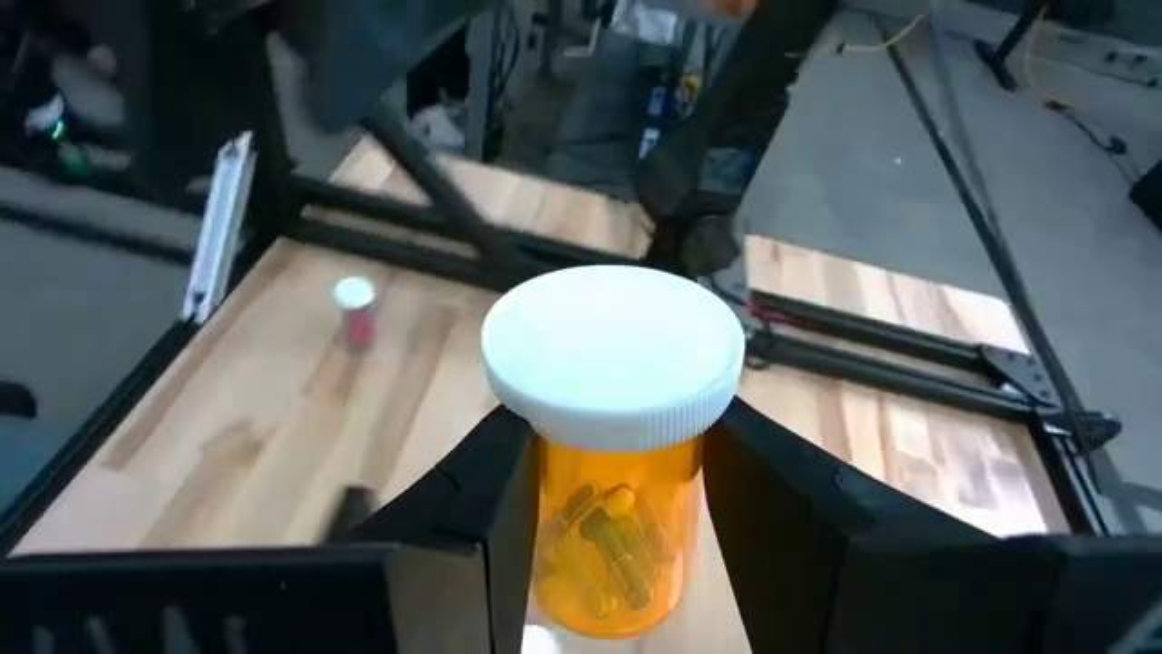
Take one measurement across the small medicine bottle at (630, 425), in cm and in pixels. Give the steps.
Real span ≈ 6.6 cm
Edge pixels: (596, 266), (670, 611)
Span in the image = √((670 − 596)² + (611 − 266)²) = 353 px
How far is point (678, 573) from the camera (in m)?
0.109
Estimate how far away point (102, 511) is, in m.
0.363
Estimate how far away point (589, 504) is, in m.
0.095
